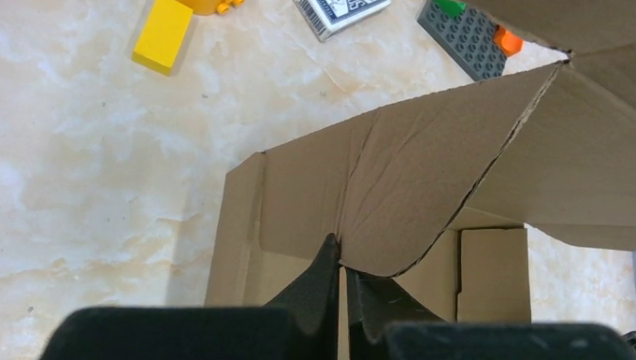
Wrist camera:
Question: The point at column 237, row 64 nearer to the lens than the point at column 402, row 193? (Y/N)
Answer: N.

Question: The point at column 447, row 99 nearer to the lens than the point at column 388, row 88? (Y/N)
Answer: Y.

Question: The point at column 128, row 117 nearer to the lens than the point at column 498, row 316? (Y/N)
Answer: Y.

